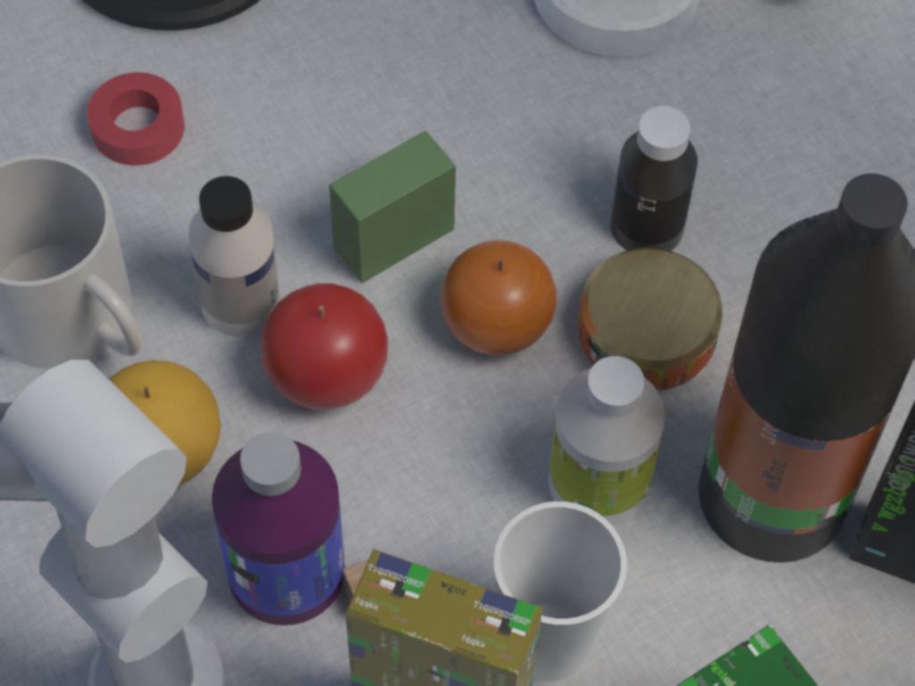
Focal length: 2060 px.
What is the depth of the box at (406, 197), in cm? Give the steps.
True size ~ 9.0 cm
Opposite edges: (333, 241), (454, 170)
Apparent size = sqrt((454 - 333)**2 + (241 - 170)**2) = 140 px
Depth = focal length * true size / apparent size = 2060 * 9.0 / 140 = 132.4 cm
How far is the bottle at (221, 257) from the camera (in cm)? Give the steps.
True size ~ 4.7 cm
Opposite edges: (193, 262), (274, 249)
Apparent size = sqrt((274 - 193)**2 + (262 - 249)**2) = 82 px
Depth = focal length * true size / apparent size = 2060 * 4.7 / 82 = 118.1 cm
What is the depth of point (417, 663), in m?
0.998
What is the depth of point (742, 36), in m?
1.371
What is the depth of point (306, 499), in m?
1.068
